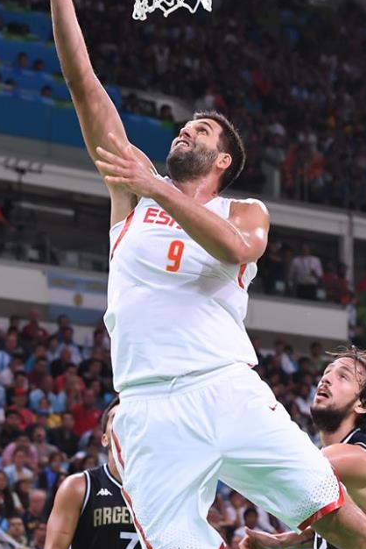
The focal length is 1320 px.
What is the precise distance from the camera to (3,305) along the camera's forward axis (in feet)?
67.4

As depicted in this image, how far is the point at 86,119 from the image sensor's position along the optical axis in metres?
5.61

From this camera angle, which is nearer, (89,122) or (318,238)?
(89,122)

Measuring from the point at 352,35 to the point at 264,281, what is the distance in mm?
8766

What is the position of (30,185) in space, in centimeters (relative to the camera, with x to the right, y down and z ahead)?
(-246, -143, 2139)

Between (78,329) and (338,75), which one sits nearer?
(78,329)

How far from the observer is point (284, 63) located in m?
27.3

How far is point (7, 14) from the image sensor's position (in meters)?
23.8

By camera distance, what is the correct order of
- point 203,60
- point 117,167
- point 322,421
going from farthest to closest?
point 203,60 → point 322,421 → point 117,167

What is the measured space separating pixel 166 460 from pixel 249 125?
20.0m

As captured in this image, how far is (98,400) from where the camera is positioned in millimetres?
17548

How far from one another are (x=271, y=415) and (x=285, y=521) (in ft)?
1.38

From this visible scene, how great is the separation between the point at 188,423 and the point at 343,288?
18683 mm

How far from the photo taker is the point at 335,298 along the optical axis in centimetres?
2318

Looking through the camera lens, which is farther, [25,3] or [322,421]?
[25,3]

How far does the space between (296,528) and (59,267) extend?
1609cm

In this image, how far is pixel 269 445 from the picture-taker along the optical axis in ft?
16.2

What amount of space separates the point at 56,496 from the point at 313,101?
2069 centimetres

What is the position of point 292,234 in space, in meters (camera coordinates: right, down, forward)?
(1.99, -0.72, 23.95)

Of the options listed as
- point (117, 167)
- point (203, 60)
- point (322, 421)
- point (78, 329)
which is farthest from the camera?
point (203, 60)

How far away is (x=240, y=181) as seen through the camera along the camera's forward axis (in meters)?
23.2

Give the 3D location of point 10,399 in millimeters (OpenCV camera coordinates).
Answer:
(-2159, 1558, 16554)

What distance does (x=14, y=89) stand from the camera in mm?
20959
